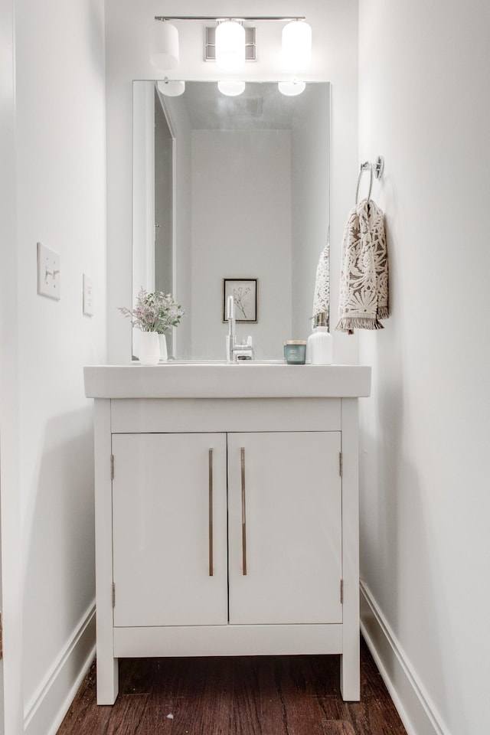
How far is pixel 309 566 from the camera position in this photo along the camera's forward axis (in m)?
1.22

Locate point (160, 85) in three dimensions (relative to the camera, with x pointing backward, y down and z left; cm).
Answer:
(-173, -100, 30)

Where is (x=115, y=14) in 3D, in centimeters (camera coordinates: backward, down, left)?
(-172, -125, 46)

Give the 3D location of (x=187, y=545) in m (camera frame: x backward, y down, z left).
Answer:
(-1.21, 0.45, 0.14)

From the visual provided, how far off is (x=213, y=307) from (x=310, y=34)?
39.4 inches

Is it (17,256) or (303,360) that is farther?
(303,360)

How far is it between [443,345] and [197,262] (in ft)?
3.32

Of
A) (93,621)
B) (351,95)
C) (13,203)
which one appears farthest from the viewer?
(351,95)

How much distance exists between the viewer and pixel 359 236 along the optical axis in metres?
1.39

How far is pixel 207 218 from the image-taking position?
5.76 ft

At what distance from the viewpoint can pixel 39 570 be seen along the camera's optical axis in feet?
3.64

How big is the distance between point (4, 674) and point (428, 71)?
1.50 meters

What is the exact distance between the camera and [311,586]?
47.9 inches

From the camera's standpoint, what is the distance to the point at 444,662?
970 mm

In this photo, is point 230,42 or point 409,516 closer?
point 409,516

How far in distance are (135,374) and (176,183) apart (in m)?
0.89

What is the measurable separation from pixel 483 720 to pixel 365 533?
81 centimetres

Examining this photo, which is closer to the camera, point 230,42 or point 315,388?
point 315,388

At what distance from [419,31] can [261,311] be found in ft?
3.04

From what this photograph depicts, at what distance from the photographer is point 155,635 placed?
3.96 ft

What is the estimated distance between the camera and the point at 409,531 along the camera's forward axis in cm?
119

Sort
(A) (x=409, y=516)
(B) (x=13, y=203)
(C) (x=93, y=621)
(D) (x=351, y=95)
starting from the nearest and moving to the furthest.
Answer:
(B) (x=13, y=203)
(A) (x=409, y=516)
(C) (x=93, y=621)
(D) (x=351, y=95)

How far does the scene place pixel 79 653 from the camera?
1326 mm
